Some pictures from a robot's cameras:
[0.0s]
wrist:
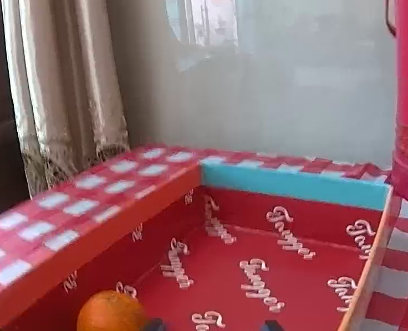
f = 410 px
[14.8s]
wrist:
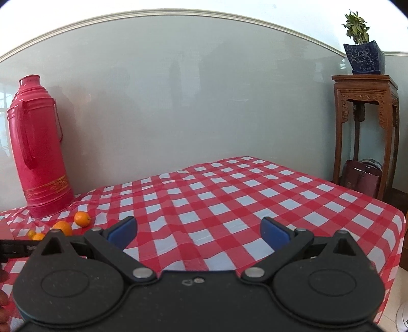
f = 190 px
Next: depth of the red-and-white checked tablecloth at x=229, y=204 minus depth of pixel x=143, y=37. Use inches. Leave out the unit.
-4.6

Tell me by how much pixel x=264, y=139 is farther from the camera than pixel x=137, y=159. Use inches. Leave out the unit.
5.5

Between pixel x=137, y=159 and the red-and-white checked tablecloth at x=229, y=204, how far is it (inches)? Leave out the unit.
13.2

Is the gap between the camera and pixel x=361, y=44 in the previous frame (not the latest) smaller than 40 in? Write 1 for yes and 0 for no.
1

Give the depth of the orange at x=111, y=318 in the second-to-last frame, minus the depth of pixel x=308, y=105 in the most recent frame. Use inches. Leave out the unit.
-21.1

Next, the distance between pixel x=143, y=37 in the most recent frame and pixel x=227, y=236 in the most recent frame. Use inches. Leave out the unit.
23.4

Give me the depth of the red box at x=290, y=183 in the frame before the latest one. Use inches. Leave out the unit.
12.8

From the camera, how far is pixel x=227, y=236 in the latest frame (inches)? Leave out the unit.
10.1

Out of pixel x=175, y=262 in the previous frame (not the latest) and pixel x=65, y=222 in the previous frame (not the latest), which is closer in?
pixel x=175, y=262 in the previous frame (not the latest)

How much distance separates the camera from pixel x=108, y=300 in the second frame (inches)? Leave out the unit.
1.6

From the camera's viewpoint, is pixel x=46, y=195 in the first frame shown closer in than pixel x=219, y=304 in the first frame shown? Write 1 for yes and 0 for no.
0

